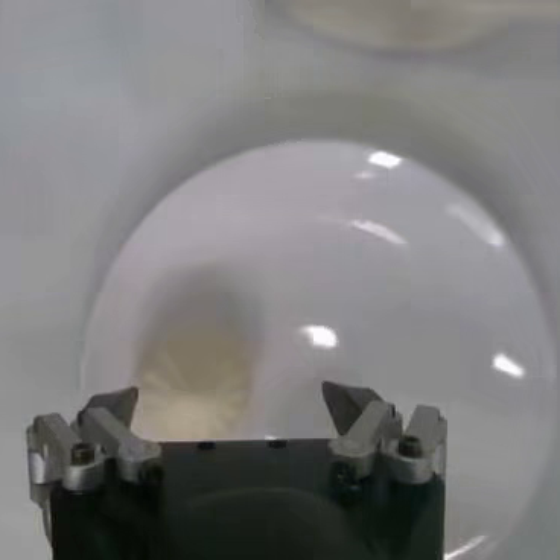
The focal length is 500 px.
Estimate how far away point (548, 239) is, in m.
0.36
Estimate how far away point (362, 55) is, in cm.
36.5
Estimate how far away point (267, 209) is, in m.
0.34
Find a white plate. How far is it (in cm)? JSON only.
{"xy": [318, 267], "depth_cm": 35.4}
